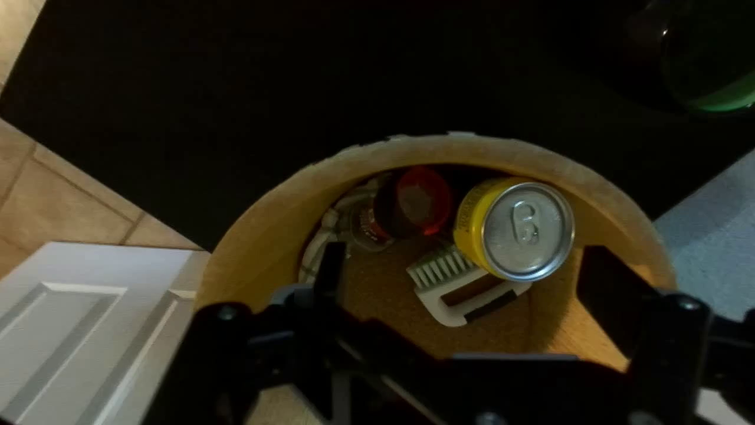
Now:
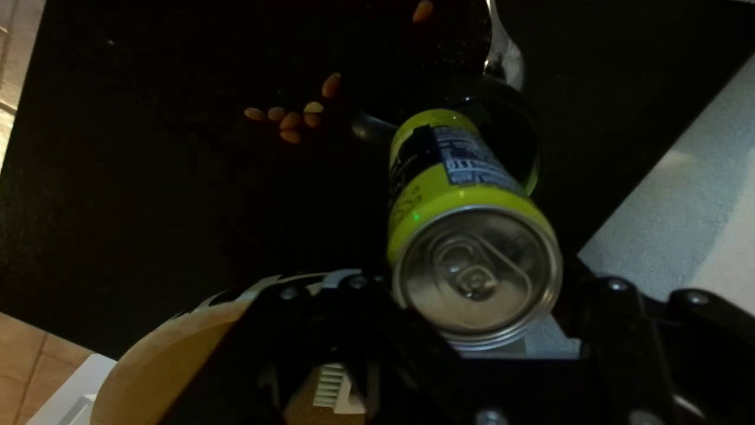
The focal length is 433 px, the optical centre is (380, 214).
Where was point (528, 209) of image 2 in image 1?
moved
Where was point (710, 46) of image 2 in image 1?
out of view
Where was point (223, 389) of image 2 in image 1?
on the gripper
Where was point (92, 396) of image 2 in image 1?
[50, 287]
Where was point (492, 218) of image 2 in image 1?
moved
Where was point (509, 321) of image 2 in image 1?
moved
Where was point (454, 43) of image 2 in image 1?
out of view
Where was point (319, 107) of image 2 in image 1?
out of view
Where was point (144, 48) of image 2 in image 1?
out of view
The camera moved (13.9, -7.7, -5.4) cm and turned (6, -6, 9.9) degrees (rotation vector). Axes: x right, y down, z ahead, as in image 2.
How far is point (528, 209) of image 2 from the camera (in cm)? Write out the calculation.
Same point in image 1: it moved, so can't triangulate
Depth by eye ≈ 13.7 cm
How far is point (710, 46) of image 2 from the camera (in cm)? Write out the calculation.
Same point in image 1: out of view, so can't triangulate
Depth by eye ≈ 34.2 cm
